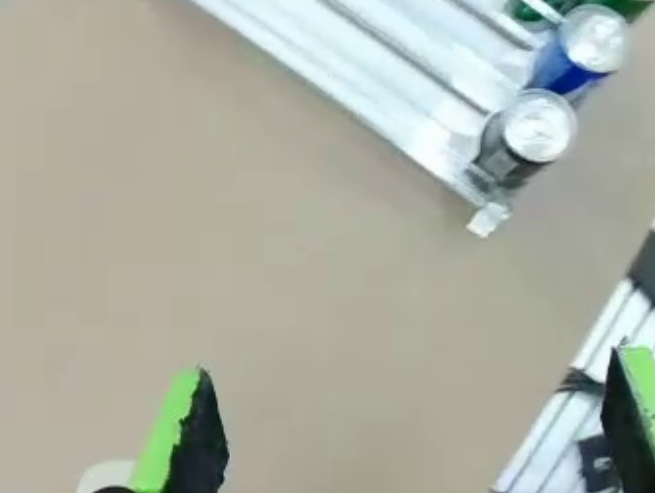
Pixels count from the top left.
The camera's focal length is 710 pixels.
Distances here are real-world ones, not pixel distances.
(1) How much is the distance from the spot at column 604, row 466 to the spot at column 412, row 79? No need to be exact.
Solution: Approximately 44 centimetres
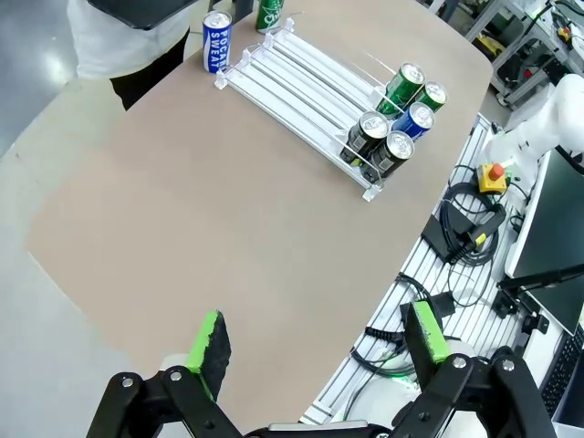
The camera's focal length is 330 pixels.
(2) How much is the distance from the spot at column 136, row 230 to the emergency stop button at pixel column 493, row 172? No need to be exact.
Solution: Approximately 86 centimetres
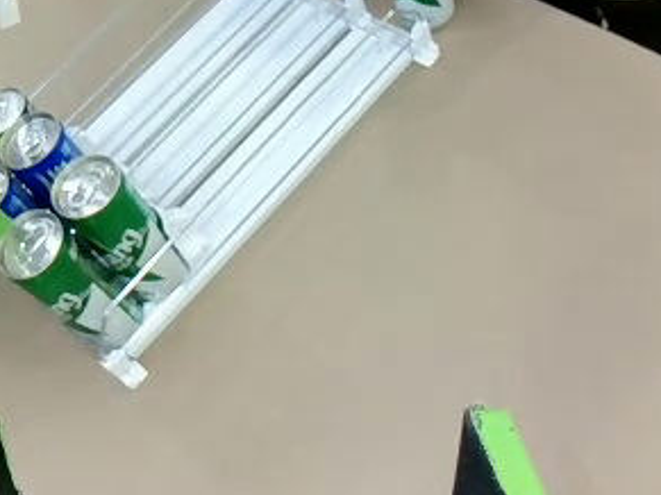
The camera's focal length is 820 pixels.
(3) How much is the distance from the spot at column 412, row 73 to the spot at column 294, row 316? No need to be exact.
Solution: Approximately 23 centimetres
